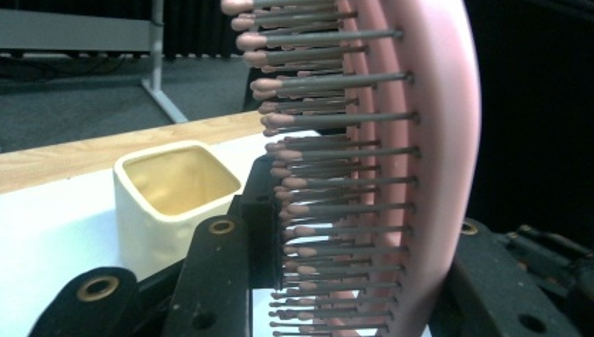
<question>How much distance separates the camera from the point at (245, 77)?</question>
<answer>roughly 2.32 meters</answer>
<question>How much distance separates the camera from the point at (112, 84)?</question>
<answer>roughly 1.71 meters</answer>
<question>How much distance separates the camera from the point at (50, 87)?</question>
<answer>roughly 1.52 meters</answer>
